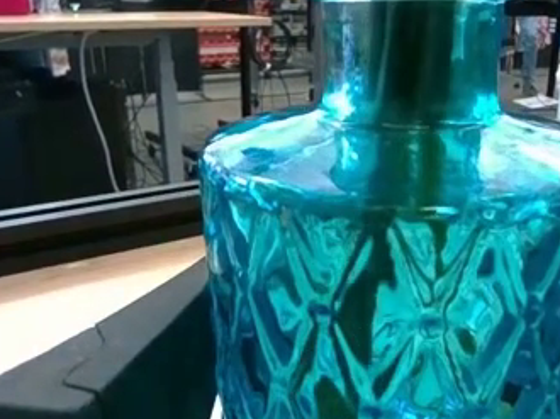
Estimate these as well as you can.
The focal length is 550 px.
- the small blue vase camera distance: 7.1 centimeters
